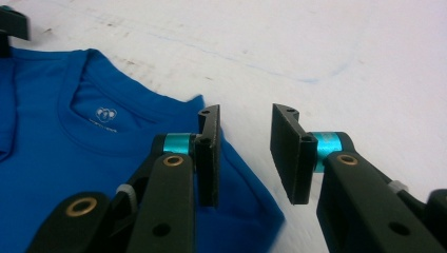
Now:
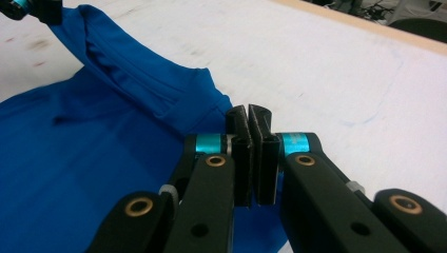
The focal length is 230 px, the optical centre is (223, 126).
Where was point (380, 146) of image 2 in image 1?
[355, 105]
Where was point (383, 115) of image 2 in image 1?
[359, 59]
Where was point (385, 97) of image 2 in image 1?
[361, 33]
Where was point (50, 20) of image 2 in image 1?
moved
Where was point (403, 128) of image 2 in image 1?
[388, 72]
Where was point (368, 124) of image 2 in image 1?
[338, 77]
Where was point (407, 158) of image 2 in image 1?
[396, 117]
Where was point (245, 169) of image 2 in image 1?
on the gripper
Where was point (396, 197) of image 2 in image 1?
on the gripper
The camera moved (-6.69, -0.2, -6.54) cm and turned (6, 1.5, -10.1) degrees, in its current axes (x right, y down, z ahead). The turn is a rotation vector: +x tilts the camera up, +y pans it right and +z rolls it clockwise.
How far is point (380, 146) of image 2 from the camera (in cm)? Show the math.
Same point in image 1: (355, 105)
Lens distortion: small
Without the rotation = (355, 105) rotated by (-6, -1.5, 10.1) degrees = (347, 152)
Parallax in x = 347 - 380 = -33 px
Pixels from centre = 347 - 223 = 124 px
Depth = (focal length * move right - pixels from centre * move ahead) / parallax = (230 * (-6.69) - 124 * (-6.54)) / (-33) = (-1538.7 - (-810.96)) / (-33) = -727.74 / (-33) = 22.1 cm
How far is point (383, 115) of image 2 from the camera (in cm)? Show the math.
Same point in image 1: (359, 59)
Lens distortion: small
Without the rotation = (359, 59) rotated by (-6, -1.5, 10.1) degrees = (356, 108)
Parallax in x = 356 - 383 = -27 px
Pixels from centre = 356 - 223 = 133 px
Depth = (focal length * move right - pixels from centre * move ahead) / parallax = (230 * (-6.69) - 133 * (-6.54)) / (-27) = (-1538.7 - (-869.82)) / (-27) = -668.88 / (-27) = 24.8 cm
